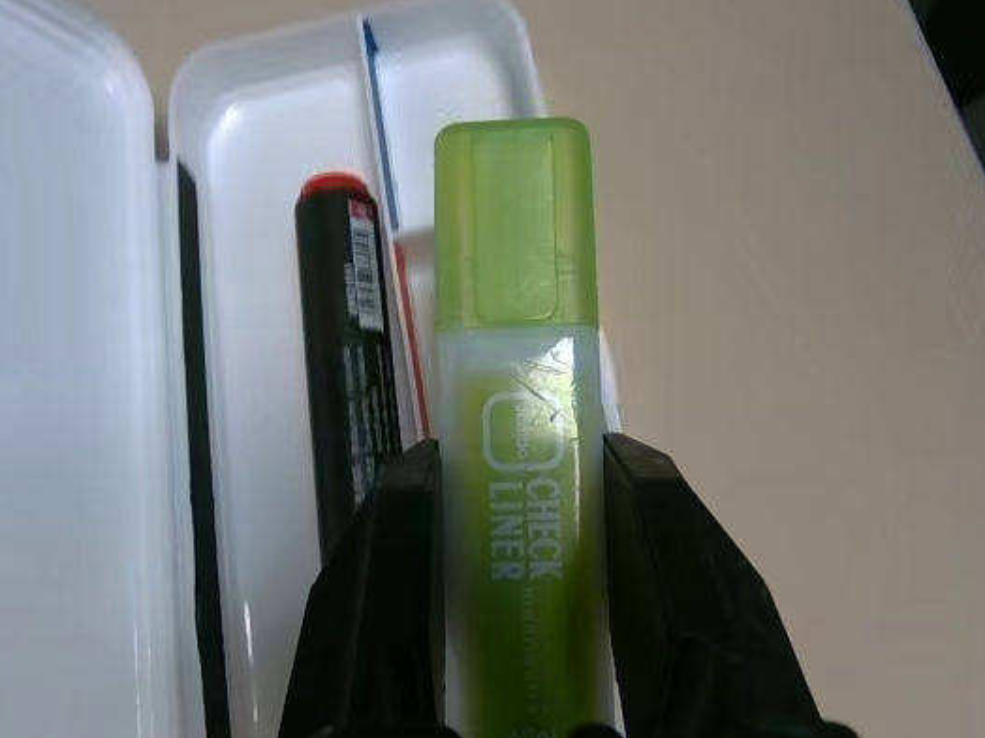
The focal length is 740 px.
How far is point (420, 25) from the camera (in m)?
0.190
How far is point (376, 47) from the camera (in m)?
0.188
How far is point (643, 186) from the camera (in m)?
0.173
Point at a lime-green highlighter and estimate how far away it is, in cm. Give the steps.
Position in the image: (514, 387)
Opposite edges: (441, 441), (602, 436)
Size in pixels = √((602 - 441)² + (441 - 436)²) = 161 px
Physical size ≈ 2.4 cm
Depth = focal length × physical size / size in pixels = 740 × 2.4 / 161 = 11.0 cm
